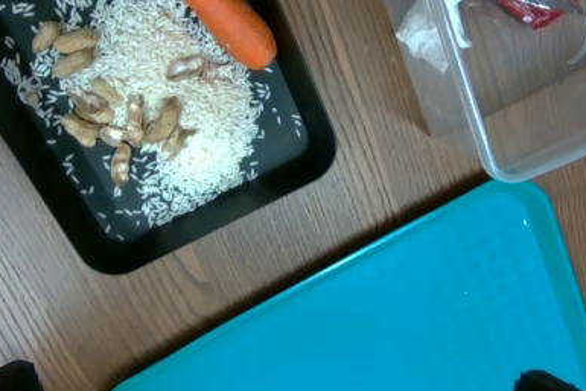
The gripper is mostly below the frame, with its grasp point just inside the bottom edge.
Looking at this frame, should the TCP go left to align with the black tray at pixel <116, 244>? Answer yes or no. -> yes
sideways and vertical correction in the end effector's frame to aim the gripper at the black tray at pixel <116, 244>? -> To line the gripper up with the black tray at pixel <116, 244> in its own frame, it should move 0.118 m left and 0.105 m down.
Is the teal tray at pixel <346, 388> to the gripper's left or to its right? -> The teal tray at pixel <346, 388> is positioned to the gripper's right.
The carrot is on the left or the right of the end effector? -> From the hand's current position, the carrot is to the left.
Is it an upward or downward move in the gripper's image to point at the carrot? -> In the gripper's camera frame, the direction toward the carrot is up.
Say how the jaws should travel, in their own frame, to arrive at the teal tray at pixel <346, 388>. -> The hand-frame displacement from the fingertips to the teal tray at pixel <346, 388> is 0.059 m right, 0.255 m down and 0.250 m forward.
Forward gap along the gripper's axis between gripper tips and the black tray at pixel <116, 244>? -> Measured along the approach axis, the fingertips are short of the black tray at pixel <116, 244> by 0.242 m.
